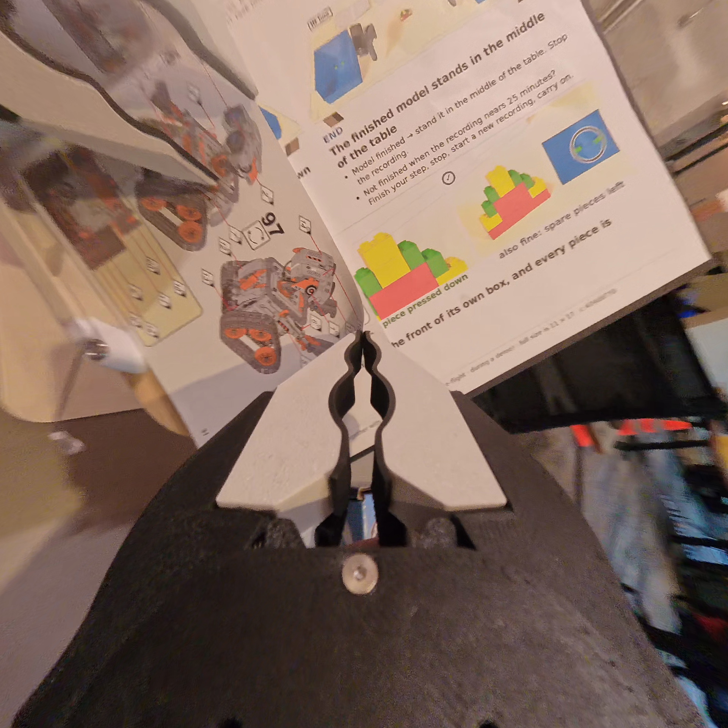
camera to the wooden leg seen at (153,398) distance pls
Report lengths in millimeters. approximately 178 millimeters
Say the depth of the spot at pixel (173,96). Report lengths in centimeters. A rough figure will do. approximately 15 centimeters
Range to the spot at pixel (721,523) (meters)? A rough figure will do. approximately 3.67 meters
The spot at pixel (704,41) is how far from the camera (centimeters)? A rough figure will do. approximately 391 centimeters
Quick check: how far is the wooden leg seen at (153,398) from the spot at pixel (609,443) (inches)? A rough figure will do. approximately 60 inches
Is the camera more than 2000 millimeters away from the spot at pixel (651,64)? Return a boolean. true
